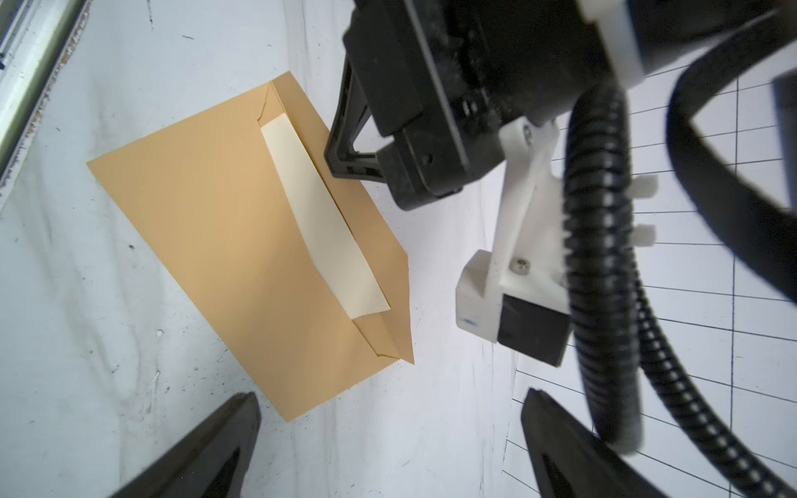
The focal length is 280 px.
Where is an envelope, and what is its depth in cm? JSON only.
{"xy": [192, 182], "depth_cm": 18.2}
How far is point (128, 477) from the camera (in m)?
0.168
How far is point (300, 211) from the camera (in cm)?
20.8
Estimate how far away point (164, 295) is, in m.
0.177
